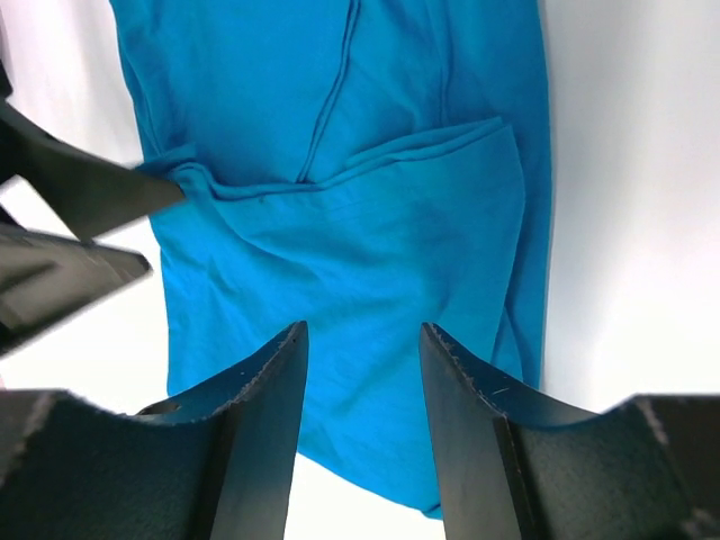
1. Estimate the camera's range to the spot at pixel [501, 134]. I need it in centimetres. Round it.
approx. 20 cm
2. How far does the spot at pixel [290, 290] lie from the point of view of this shot? I need it in centimetres. Round it.
approx. 28 cm
3. camera to the spot at pixel [300, 48] distance pls
I need it in centimetres. Round it.
approx. 23 cm
